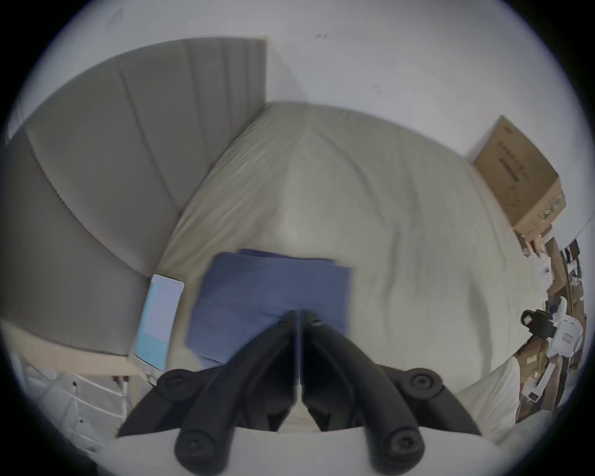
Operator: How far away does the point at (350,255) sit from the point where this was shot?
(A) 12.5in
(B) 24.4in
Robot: (A) 12.5in
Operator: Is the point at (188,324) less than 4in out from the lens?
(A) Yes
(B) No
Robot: (B) No
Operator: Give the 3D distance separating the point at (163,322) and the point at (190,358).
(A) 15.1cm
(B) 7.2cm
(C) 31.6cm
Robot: (B) 7.2cm
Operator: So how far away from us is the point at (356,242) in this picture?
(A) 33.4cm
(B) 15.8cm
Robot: (A) 33.4cm
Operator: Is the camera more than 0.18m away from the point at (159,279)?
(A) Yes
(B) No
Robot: (A) Yes
